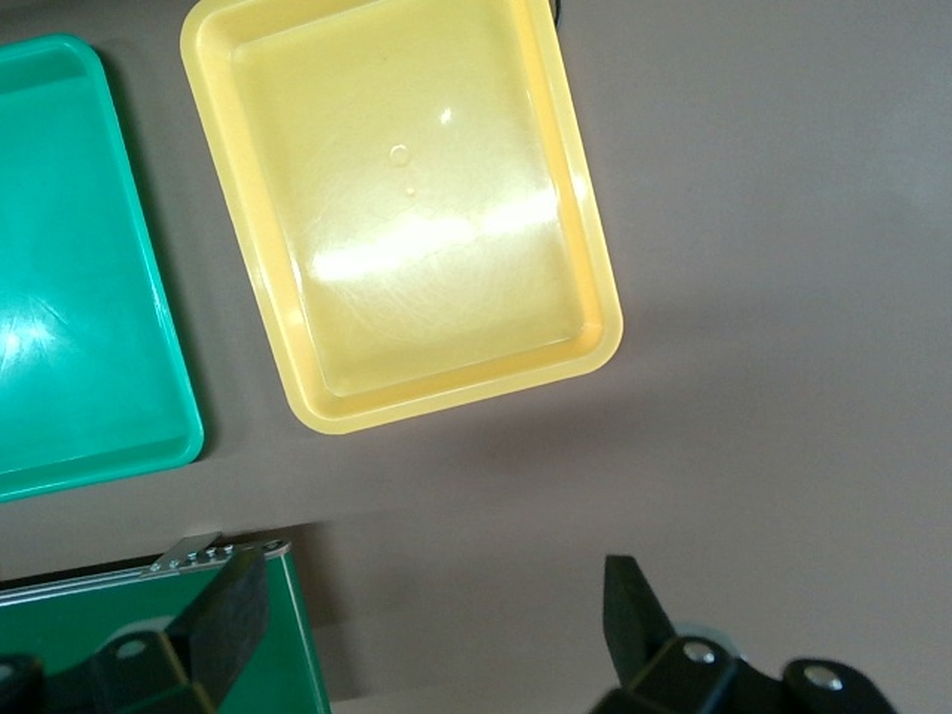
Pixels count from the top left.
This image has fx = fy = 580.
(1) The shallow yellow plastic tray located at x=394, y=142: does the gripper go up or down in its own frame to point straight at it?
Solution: Up.
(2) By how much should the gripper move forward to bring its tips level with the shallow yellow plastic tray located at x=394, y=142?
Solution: 305 mm.
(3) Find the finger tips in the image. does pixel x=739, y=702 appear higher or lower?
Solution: Lower.
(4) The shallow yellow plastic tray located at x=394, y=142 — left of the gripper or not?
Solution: Yes.
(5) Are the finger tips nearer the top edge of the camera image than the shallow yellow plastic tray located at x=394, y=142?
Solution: No.
